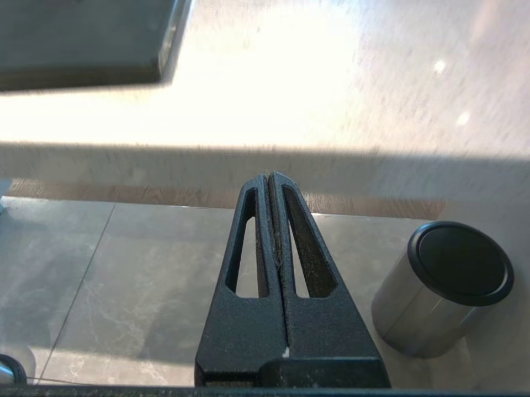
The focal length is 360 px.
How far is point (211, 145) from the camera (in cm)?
21.5
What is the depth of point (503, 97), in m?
0.235
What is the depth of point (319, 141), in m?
0.213
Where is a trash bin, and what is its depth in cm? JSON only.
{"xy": [448, 280], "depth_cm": 69.2}
